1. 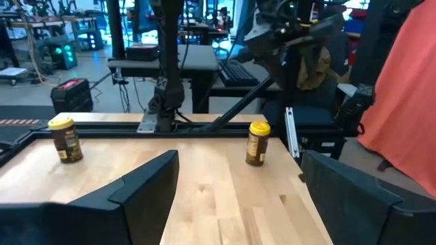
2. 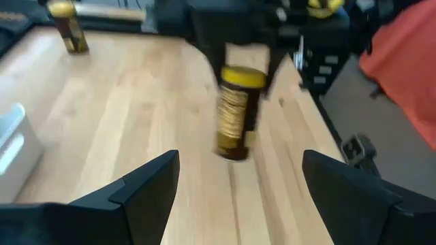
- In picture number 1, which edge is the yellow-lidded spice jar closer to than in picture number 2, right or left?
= left
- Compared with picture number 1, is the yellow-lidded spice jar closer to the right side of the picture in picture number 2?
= yes
